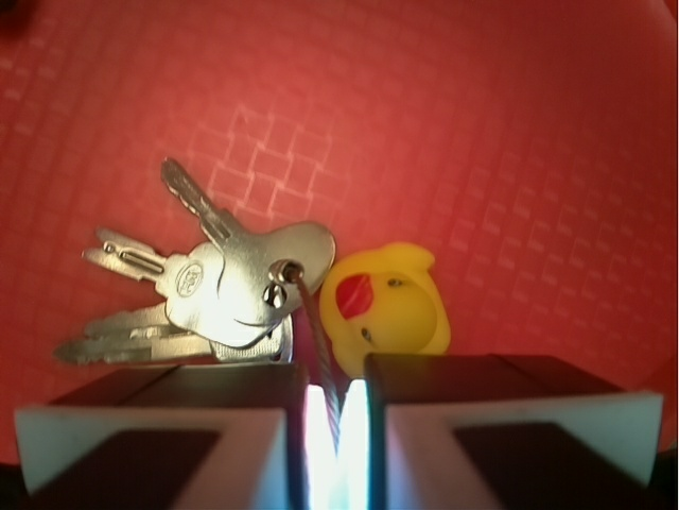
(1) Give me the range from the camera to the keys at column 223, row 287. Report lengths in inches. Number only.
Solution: 3.9
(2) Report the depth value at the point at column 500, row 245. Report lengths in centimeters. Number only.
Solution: 11.0
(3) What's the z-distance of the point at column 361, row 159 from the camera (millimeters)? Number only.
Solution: 105
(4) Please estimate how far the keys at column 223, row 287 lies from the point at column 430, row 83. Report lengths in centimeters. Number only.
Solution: 8.8
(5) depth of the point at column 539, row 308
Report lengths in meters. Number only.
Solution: 0.112
